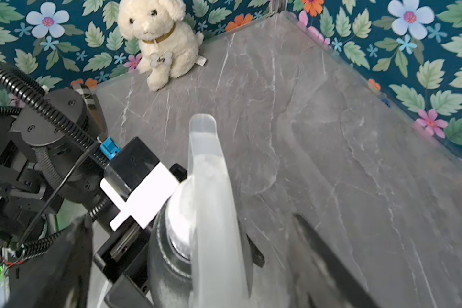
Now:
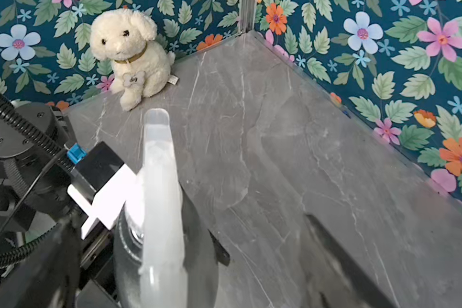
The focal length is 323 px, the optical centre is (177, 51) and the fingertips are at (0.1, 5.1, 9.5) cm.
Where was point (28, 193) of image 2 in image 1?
[61, 186]
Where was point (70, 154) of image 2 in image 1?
[103, 148]
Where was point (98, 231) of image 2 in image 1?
[129, 224]
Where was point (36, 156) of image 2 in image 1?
[67, 146]
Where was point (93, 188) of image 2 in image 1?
[127, 186]
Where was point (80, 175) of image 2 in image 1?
[114, 172]
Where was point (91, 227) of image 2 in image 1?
[123, 221]
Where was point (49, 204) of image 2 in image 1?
[80, 194]
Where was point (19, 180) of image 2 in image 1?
[50, 168]
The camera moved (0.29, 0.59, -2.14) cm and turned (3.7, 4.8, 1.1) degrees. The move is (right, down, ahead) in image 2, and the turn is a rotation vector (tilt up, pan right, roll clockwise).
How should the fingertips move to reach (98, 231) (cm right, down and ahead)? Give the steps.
In image 1: (129, 224)
Lens distortion: small
With the camera's turn undone = (129, 224) rotated by (-3.7, -4.8, -1.1) degrees = (102, 256)
Shift in y = 256 − 231 = 25 px
Pixels from centre = 256 − 51 = 205 px
Depth = (focal length × move down − pixels from centre × move ahead) / shift = (323 × 0.59 − 205 × (-2.14)) / 25 = (190.57 − (-438.7)) / 25 = 629.27 / 25 = 25.2 cm
Right of the camera ≈ -6.2 cm
Down from the camera ≈ 13.2 cm
Offset = (right, down, depth) − fingertips = (-6.2, 13.2, 25.2) − (0.1, 5.1, 9.5) = (-6.3, 8.1, 15.7) cm
Between the fingers? no
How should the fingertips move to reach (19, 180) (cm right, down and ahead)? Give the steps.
In image 1: (50, 168)
Lens distortion: small, but non-square pixels can throw off triangulation
Estimated depth ≈ 30.2 cm
Right of the camera ≈ -14.9 cm
Down from the camera ≈ 11.3 cm
Offset = (right, down, depth) − fingertips = (-14.9, 11.3, 30.2) − (0.1, 5.1, 9.5) = (-15.0, 6.2, 20.7) cm
Between the fingers? no
